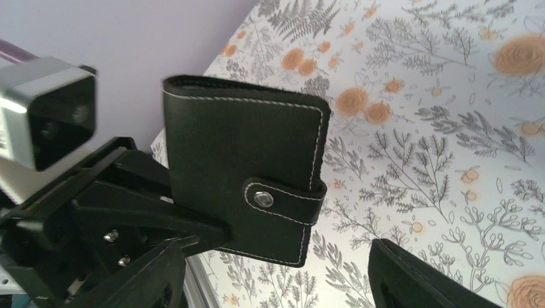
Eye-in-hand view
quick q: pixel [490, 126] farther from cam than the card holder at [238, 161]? Yep
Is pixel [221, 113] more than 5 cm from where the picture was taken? Yep
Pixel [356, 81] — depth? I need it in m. 0.365 m
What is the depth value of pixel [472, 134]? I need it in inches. 10.5 in
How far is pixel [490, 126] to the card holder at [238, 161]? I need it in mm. 260 mm
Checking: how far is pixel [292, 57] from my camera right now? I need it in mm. 454 mm
